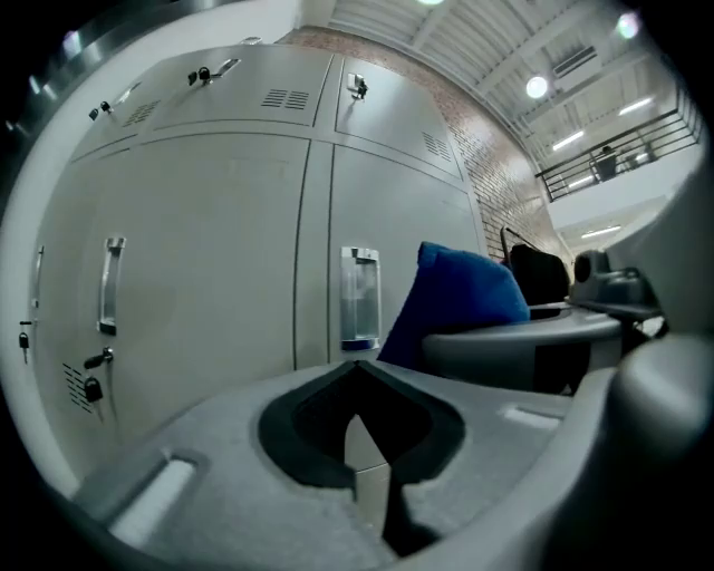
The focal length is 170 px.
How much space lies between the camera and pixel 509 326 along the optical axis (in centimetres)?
6.8

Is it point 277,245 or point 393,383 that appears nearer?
point 393,383

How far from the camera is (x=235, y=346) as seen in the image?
0.127 meters

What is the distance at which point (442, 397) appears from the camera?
6.0 cm

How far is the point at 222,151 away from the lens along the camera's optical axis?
0.450 ft

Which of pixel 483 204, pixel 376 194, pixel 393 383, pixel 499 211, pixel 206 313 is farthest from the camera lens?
pixel 499 211

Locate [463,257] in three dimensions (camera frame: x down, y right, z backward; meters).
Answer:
(-0.014, 0.059, -0.083)

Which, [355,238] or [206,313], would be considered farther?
[355,238]

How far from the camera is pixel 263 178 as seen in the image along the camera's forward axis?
15.3cm

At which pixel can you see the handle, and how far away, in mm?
[359, 298], 172 mm

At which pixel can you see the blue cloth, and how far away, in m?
(457, 302), 0.084 m

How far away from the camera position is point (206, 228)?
5.05 inches

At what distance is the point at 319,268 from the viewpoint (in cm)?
16.3

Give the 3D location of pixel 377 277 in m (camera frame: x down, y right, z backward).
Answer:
(-0.006, 0.023, -0.183)

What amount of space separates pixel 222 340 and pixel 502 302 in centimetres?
21.3

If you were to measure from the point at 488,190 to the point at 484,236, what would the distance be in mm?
1449

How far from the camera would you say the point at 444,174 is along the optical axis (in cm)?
25.8

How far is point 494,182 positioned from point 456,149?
1.641m
